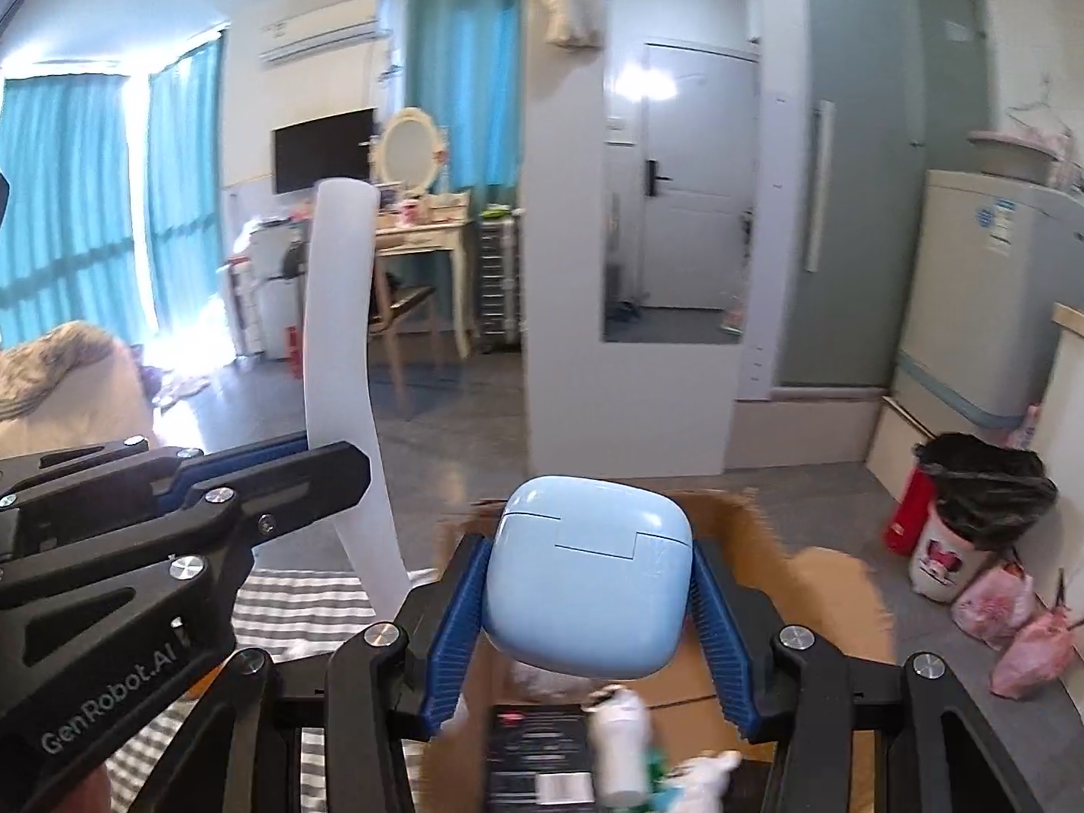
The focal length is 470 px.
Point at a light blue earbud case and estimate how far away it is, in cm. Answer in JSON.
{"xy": [590, 584], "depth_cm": 9.4}
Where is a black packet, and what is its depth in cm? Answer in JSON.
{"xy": [541, 767], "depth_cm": 26.2}
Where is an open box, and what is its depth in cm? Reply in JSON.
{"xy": [835, 584], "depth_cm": 26.8}
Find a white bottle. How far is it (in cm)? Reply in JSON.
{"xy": [621, 740], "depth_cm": 28.3}
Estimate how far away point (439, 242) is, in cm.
209.3
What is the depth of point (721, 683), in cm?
7.7
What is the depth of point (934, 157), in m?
1.016
